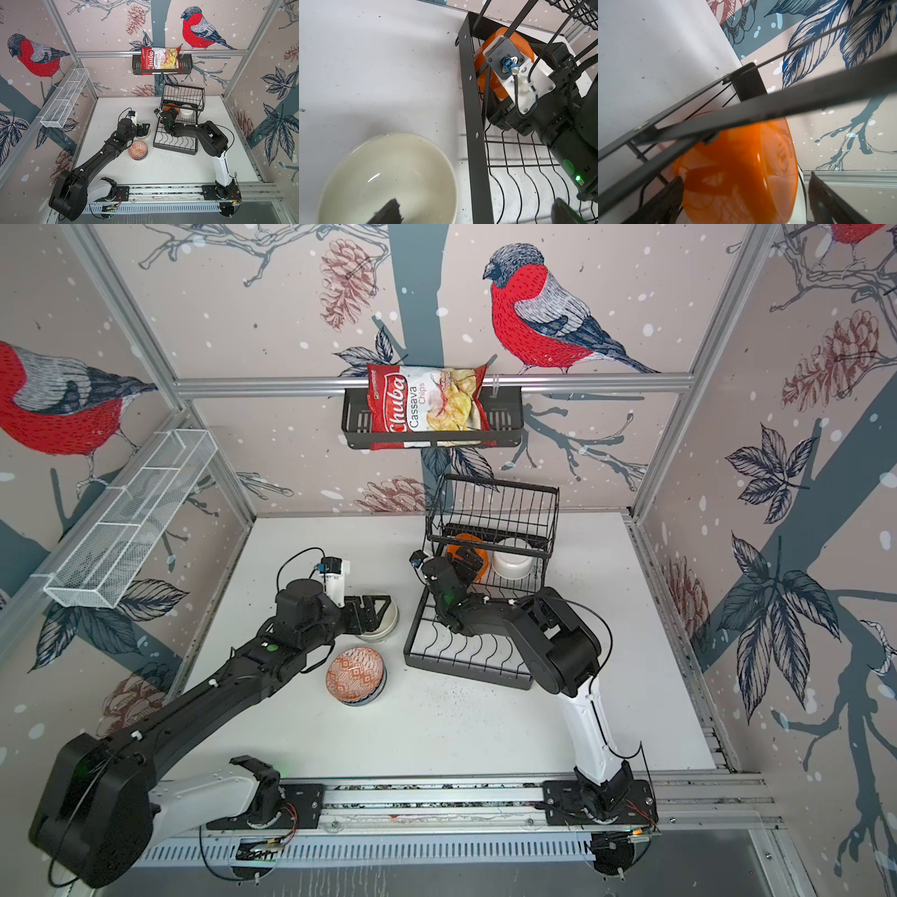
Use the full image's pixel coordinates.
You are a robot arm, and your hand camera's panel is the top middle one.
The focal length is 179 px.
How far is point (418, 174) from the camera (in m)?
0.22
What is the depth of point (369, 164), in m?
0.18
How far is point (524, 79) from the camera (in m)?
0.21
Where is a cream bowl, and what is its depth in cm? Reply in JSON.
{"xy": [386, 175], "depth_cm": 20.7}
